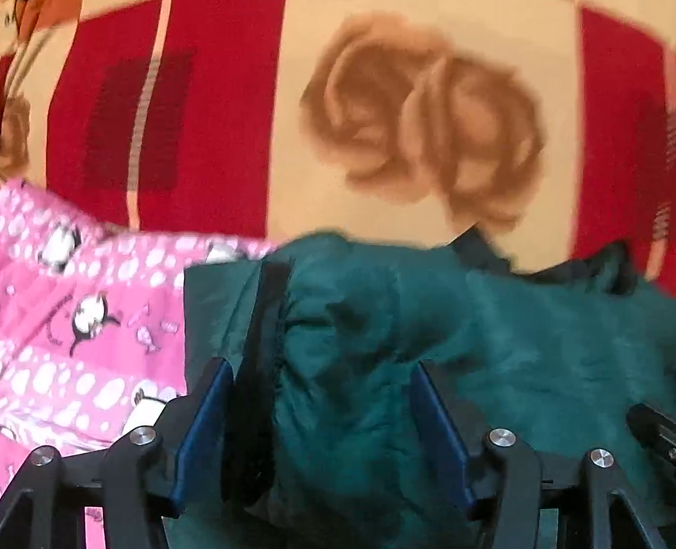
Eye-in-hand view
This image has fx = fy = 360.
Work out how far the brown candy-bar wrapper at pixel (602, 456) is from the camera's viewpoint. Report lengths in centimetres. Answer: I don't see any brown candy-bar wrapper in this image.
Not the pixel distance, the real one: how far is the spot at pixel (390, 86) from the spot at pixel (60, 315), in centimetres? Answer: That's roughly 31.8 centimeters.
